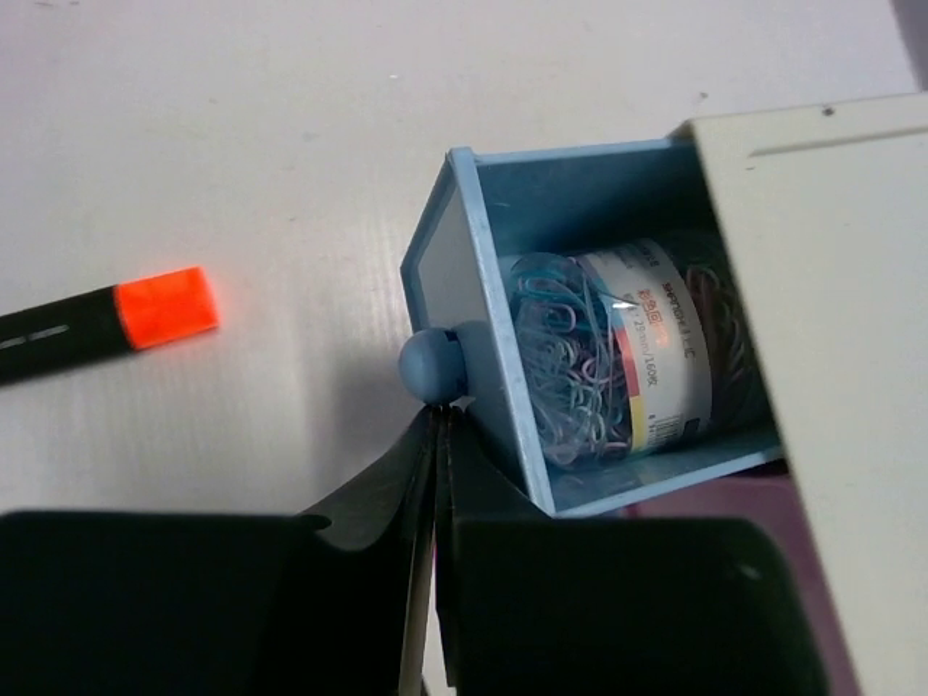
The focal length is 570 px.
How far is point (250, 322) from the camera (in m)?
0.244
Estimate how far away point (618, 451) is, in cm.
13.3
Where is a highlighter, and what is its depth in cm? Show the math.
Pixel: (108, 322)
Opposite edges: (94, 290), (111, 356)
Size in pixels = √((111 - 94)² + (356 - 290)²) = 68 px
Physical size ≈ 2.6 cm
Depth = focal length × physical size / size in pixels = 570 × 2.6 / 68 = 21.8 cm
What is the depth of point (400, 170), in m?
0.272
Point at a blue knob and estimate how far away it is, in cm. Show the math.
Pixel: (432, 373)
Opposite edges: (432, 329), (432, 403)
Size in pixels = 403 - 329 = 74 px
Physical size ≈ 1.8 cm
Depth = focal length × physical size / size in pixels = 570 × 1.8 / 74 = 13.9 cm
